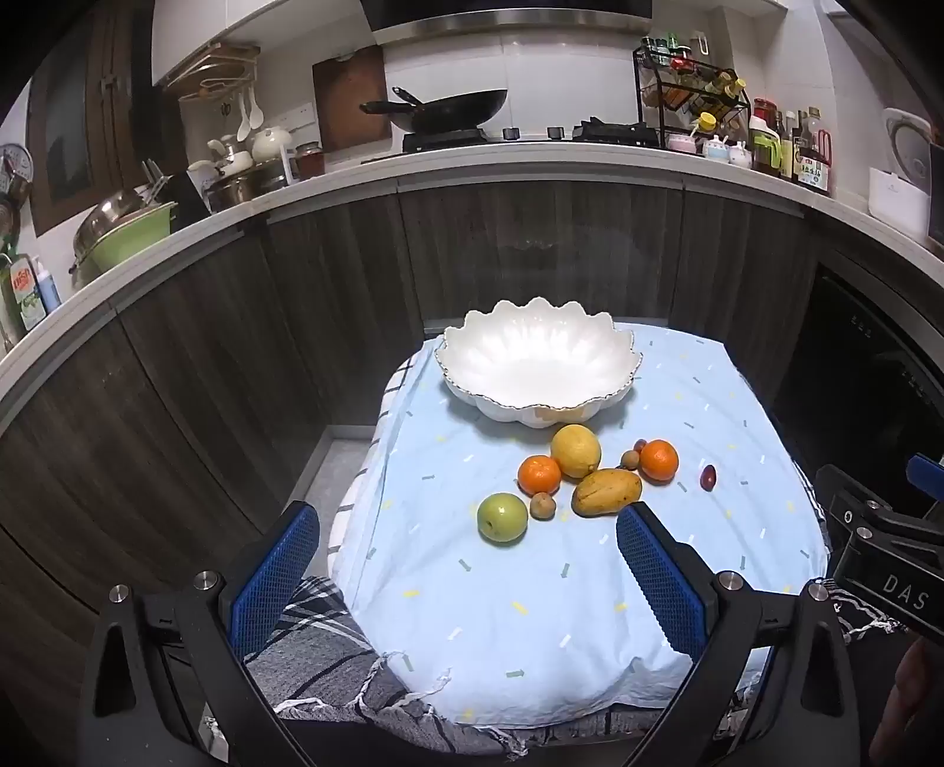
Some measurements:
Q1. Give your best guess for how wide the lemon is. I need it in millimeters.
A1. 49 mm.

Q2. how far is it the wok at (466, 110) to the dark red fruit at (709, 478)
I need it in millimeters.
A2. 910 mm.

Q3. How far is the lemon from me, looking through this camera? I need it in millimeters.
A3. 367 mm.

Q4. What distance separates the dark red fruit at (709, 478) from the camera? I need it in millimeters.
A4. 339 mm.

